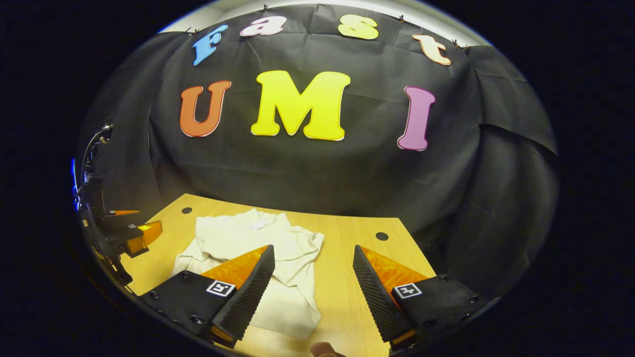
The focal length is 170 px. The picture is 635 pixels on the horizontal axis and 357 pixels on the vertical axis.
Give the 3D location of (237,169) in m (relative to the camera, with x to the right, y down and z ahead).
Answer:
(-0.358, -0.046, 0.675)

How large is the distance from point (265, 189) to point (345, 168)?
36.2 cm

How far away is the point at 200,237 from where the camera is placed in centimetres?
41.2

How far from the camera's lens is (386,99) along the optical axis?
1.840 ft

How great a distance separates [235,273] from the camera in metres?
0.084

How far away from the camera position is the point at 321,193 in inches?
27.83

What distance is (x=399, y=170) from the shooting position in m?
0.668

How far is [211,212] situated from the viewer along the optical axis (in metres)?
0.600

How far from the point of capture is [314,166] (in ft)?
2.177

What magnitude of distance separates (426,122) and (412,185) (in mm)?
342

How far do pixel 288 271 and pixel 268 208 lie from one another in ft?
1.389

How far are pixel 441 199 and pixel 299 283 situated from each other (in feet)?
2.775

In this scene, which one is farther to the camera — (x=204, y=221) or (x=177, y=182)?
(x=177, y=182)

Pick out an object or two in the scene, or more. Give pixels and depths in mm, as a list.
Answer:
- wooden table (346, 249): 501 mm

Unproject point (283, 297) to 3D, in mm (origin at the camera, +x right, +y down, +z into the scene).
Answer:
(-82, 323, 285)

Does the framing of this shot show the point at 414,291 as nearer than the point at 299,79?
Yes

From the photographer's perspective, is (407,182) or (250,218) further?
(407,182)

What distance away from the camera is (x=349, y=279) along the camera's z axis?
370mm
